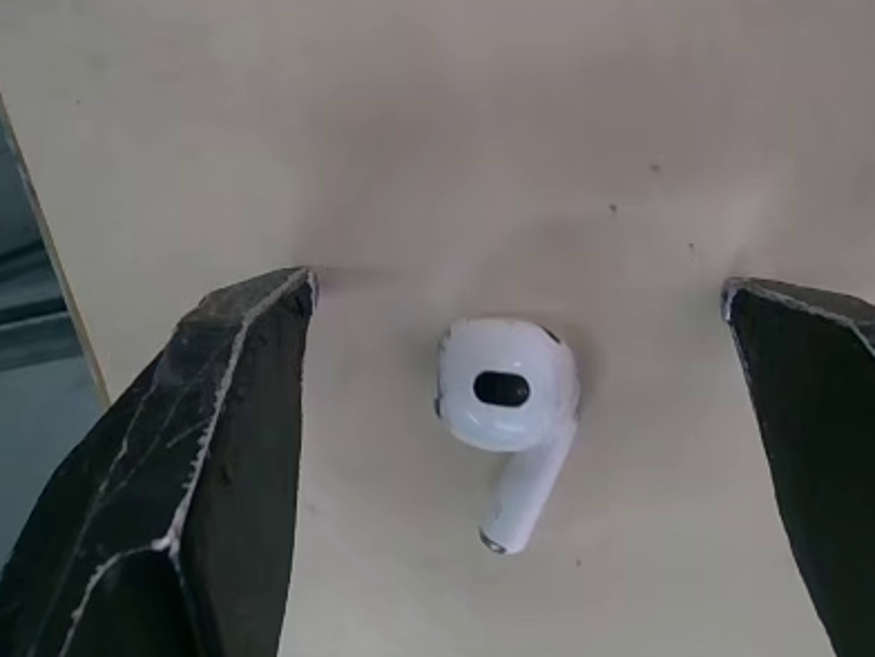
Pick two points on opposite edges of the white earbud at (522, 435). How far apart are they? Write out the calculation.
Physical size ≈ 1.5 cm
Edge pixels: (454, 435), (574, 435)
Size in pixels = 574 − 454 = 120 px
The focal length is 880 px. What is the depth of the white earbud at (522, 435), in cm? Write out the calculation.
Distance = focal length × physical size / size in pixels = 880 × 1.5 / 120 = 11.0 cm
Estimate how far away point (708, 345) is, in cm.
10.8
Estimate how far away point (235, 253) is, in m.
0.107
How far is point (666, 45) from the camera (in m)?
0.096
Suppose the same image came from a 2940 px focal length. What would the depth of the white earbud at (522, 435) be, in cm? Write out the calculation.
Distance = focal length × physical size / size in pixels = 2940 × 1.5 / 120 = 36.8 cm
